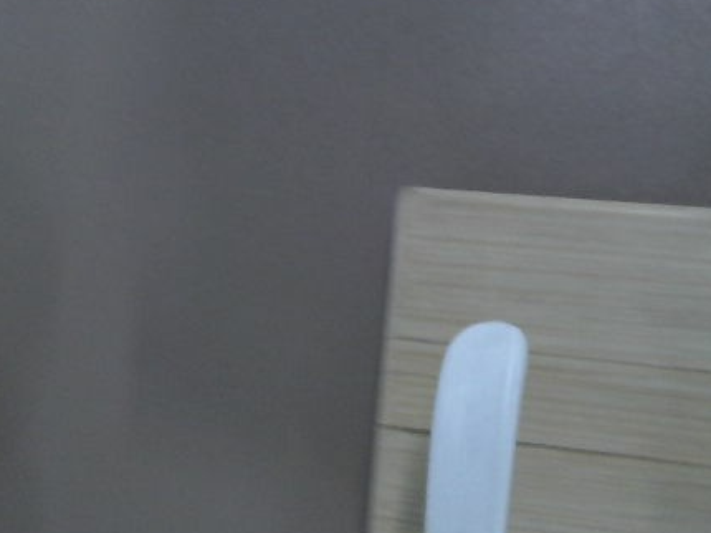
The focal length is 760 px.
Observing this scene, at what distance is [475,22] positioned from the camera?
0.23 metres

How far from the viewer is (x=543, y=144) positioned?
0.713 ft

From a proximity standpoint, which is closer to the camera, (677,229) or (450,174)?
(677,229)

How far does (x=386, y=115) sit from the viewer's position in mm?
228

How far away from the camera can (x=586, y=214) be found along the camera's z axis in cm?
20.2

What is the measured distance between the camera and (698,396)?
0.624 ft

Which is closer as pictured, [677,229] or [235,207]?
[677,229]

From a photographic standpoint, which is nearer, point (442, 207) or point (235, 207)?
point (442, 207)

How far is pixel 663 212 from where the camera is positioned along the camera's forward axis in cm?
19.8

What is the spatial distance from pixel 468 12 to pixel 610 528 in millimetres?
150

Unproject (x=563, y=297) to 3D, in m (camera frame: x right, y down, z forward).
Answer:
(0.055, 0.008, 0.200)

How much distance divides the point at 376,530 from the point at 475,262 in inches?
2.94

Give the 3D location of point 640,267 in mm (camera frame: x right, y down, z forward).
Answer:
(75, 0, 197)

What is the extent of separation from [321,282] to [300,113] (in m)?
0.05

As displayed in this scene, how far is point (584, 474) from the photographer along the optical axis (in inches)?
7.60

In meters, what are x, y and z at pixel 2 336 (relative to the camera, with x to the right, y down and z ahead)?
(-0.108, 0.021, 0.240)

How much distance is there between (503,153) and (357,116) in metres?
0.04

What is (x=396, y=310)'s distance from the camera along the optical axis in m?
0.21

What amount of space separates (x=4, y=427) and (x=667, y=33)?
0.747 feet

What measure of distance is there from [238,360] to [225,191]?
0.168 ft

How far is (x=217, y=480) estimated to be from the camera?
222 mm
